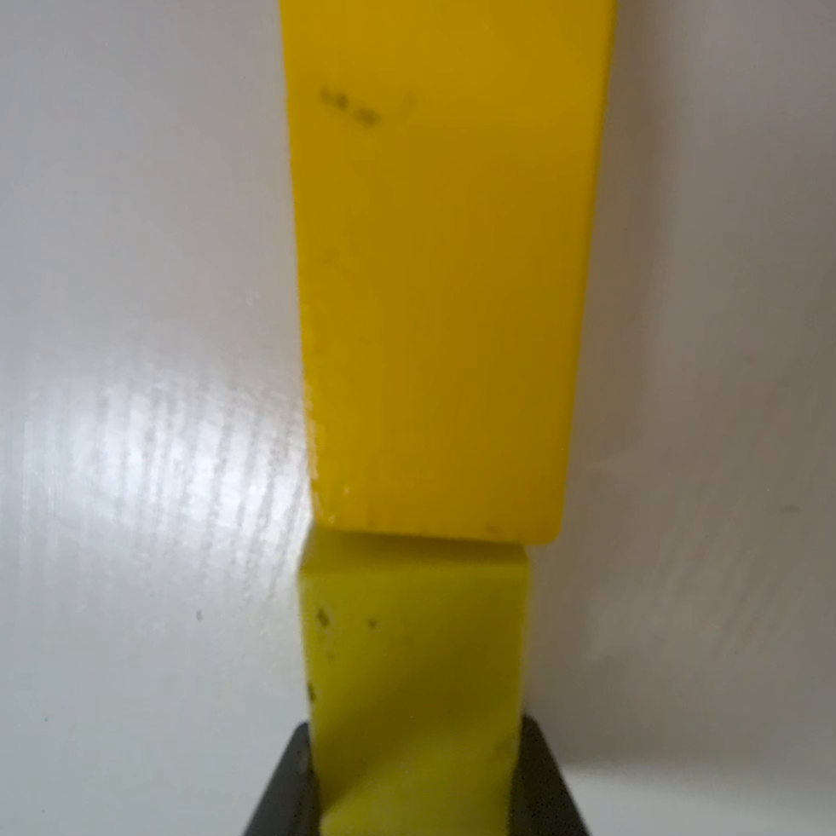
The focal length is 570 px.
Q1. For alignment with the pale yellow bar at (418, 640), how should the TCP move sideways and vertically in the tool frame, in cm?
A1. 0.1 cm right / 3.4 cm up

